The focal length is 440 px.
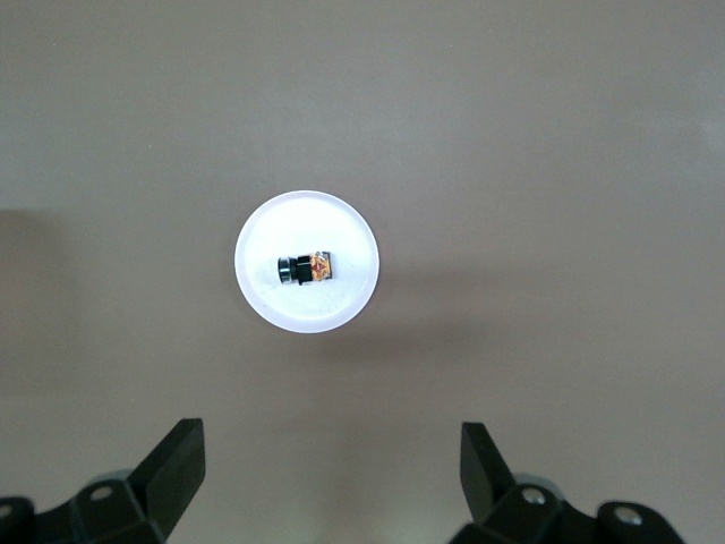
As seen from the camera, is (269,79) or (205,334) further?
(205,334)

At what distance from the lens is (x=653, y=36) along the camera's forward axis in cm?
53.2

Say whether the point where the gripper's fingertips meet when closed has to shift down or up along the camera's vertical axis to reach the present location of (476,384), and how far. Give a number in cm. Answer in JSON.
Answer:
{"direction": "down", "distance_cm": 9.3}

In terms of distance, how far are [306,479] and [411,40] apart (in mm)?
609

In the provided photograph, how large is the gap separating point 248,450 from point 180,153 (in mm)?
416

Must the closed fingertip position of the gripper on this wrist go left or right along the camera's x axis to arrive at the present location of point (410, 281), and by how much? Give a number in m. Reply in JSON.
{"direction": "right", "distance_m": 0.071}

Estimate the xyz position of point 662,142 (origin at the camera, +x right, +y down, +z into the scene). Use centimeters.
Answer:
(37.8, -16.8, 55.3)

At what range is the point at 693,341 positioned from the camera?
1.950 feet

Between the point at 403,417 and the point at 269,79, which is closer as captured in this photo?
the point at 269,79

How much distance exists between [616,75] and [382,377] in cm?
49.0

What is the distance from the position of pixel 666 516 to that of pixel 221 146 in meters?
0.813

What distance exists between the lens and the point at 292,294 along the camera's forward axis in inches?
23.20

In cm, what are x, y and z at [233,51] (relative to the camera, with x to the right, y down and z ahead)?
(-16.2, -27.4, 53.8)

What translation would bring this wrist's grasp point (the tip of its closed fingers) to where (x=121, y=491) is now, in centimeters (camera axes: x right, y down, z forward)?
(-5.0, -0.6, -5.6)

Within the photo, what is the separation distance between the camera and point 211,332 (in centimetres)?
59.7

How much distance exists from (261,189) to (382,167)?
0.159 m

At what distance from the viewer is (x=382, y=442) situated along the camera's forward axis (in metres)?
0.619

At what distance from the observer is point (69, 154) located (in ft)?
1.831

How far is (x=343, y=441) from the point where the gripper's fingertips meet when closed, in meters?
0.488

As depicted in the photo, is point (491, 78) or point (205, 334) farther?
point (205, 334)

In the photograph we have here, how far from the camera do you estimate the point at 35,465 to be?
629mm

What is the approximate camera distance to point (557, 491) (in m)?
0.629

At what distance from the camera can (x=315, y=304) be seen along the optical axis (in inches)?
23.28

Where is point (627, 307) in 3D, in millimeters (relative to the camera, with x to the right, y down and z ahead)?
(353, 46, 587)

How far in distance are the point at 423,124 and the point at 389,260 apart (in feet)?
0.584
